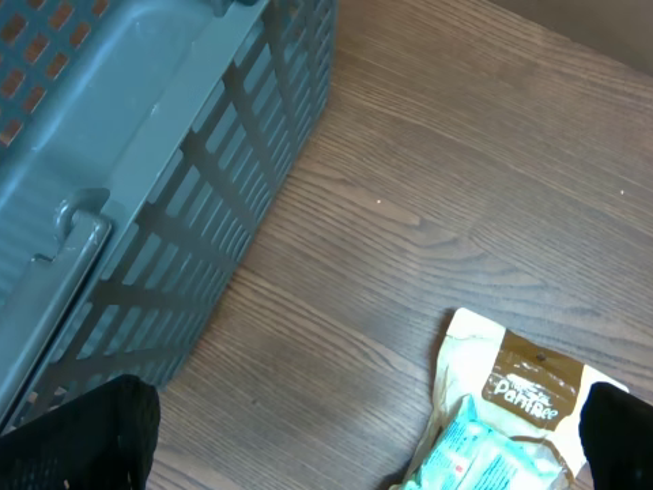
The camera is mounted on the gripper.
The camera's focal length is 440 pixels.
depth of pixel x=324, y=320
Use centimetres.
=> 40.5 cm
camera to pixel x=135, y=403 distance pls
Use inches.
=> 3.8 in
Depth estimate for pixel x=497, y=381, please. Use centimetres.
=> 34.2 cm
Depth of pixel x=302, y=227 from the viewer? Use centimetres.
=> 42.5 cm
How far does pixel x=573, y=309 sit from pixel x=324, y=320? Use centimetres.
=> 23.0 cm
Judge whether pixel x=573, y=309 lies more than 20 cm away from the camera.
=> yes
